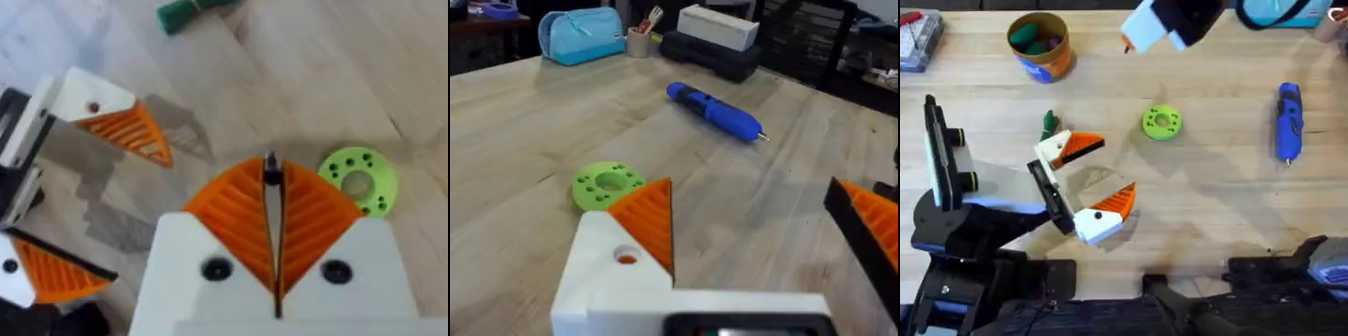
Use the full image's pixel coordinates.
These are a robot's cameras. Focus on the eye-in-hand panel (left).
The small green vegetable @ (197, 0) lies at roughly 468 mm from the camera.
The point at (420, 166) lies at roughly 458 mm from the camera.
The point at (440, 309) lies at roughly 462 mm from the camera.
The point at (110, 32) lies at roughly 495 mm from the camera.
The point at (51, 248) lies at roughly 314 mm from the camera.
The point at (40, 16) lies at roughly 505 mm from the camera.
